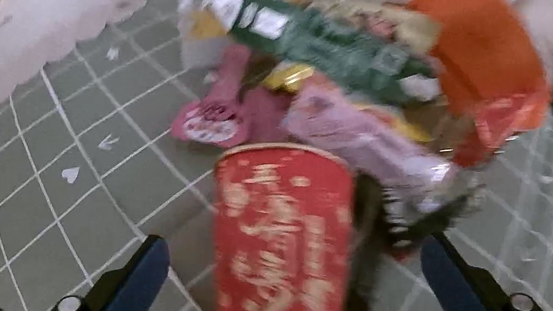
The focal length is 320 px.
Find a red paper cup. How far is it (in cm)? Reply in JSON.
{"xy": [281, 247], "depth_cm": 11.5}
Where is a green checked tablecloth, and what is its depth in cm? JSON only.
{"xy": [36, 195], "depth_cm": 16.1}
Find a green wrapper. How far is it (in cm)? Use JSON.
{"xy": [333, 49], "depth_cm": 19.5}
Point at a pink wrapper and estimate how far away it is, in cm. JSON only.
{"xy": [365, 137], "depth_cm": 17.9}
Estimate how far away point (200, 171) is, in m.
0.195
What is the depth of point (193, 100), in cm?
23.1
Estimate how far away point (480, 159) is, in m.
0.187
